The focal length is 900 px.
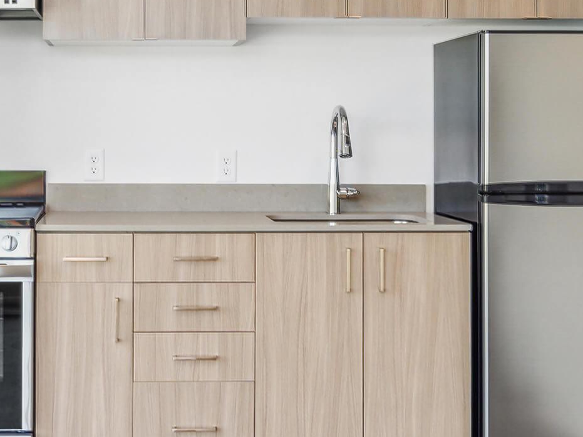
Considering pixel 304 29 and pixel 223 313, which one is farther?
pixel 304 29

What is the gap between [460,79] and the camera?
10.4 ft

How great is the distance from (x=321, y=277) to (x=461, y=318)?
0.48 metres

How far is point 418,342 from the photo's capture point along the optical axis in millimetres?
3058

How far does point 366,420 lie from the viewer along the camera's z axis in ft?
10.00

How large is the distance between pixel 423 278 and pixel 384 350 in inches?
10.4

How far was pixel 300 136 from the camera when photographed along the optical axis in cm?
351

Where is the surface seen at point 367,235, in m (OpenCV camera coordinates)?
(0.24, 0.05, 3.01)

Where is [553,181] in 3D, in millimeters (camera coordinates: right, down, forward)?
(818, -126, 3038)

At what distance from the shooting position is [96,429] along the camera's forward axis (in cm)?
288

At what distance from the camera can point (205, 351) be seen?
2.94 meters

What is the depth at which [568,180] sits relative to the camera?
3.05m

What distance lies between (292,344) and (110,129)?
42.8 inches

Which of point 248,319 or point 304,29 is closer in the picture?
point 248,319

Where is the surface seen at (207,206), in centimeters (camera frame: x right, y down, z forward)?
(-32, -5, 345)

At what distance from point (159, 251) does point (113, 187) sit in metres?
0.60

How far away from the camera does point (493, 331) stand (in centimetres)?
304

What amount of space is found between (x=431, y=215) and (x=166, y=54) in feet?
3.83

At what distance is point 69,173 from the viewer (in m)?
3.36

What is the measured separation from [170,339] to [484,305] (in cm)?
101
